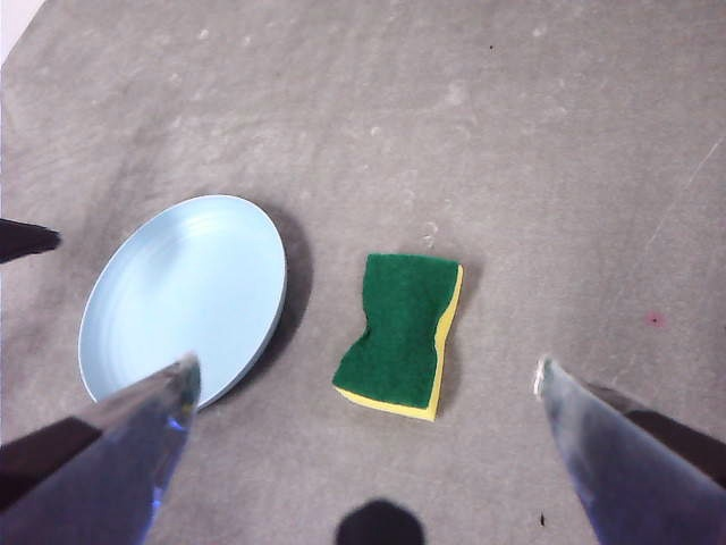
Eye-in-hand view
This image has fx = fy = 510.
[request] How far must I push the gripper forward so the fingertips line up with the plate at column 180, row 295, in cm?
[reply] About 29.4 cm.
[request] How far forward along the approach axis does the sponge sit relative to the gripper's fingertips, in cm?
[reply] About 17.4 cm.
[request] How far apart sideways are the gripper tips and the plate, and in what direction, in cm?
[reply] 16.6 cm to the left.
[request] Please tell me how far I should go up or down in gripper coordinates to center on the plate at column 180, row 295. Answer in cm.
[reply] 10.9 cm down.
